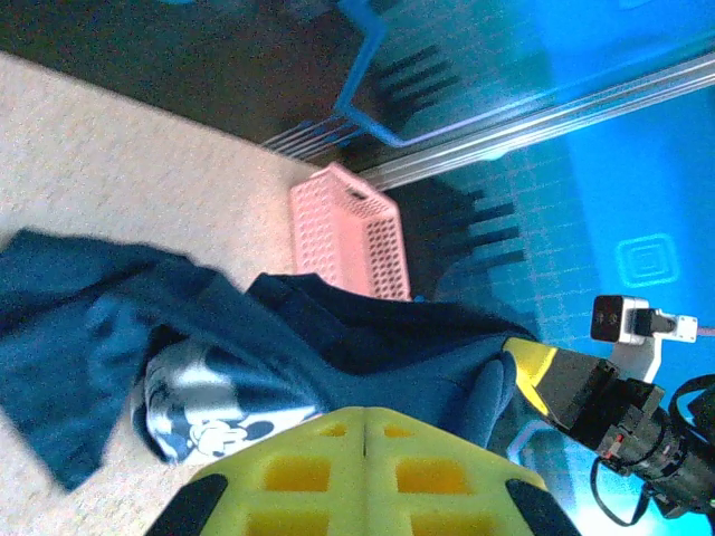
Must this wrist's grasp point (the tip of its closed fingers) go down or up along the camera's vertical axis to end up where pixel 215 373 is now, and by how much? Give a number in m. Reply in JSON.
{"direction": "down", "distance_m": 0.050}

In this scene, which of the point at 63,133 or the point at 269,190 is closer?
the point at 63,133

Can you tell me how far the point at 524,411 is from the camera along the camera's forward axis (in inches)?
29.36

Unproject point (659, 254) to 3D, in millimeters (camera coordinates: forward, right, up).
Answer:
(657, 462, 20)

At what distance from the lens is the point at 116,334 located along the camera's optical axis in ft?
1.22

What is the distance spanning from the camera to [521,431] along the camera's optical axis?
75.0cm

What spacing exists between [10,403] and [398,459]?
1.203ft

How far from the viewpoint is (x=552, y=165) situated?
2.399ft

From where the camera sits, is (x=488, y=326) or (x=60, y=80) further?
(x=60, y=80)

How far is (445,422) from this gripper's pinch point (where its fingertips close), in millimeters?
237

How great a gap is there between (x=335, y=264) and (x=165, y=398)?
1.032 ft

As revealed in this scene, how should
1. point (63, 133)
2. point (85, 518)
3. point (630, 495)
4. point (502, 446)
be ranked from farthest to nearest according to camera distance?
point (502, 446) > point (630, 495) > point (63, 133) > point (85, 518)

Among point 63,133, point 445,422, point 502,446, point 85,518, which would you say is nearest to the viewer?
point 445,422

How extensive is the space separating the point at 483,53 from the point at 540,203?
0.32 metres

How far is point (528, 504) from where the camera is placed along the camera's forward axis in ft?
0.18

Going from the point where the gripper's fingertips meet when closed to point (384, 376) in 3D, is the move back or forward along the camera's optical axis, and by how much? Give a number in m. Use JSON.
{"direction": "forward", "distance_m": 0.212}

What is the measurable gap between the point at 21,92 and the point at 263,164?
1.036 feet

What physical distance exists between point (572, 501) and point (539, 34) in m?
0.70

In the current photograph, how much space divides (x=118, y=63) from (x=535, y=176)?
2.072ft

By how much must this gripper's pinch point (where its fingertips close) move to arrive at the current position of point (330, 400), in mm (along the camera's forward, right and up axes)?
(197, -20, -54)

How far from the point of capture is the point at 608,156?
691 millimetres

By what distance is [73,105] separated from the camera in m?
0.41

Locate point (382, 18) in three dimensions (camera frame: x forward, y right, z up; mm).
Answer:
(420, 24, 242)

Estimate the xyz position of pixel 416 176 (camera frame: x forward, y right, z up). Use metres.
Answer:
(0.841, 0.113, 0.175)

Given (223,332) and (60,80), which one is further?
(60,80)

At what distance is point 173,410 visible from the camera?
361 mm

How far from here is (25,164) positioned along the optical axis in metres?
0.36
